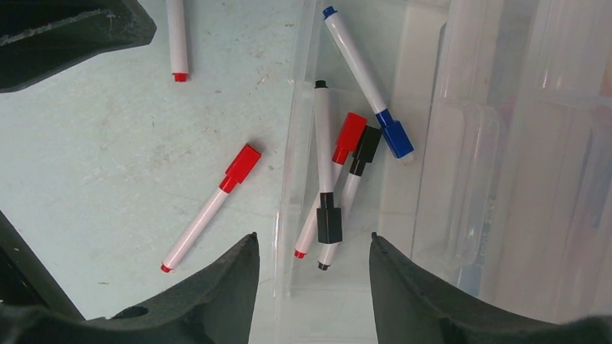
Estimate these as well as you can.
the blue marker seen at (394, 133) forward distance from tips along the gripper's pointing direction (meters): 0.102
fingertip plane to the red-capped marker seen at (245, 162) (meters): 0.087
L/R of the blue marker seen at (394, 133) w.r.t. gripper: right
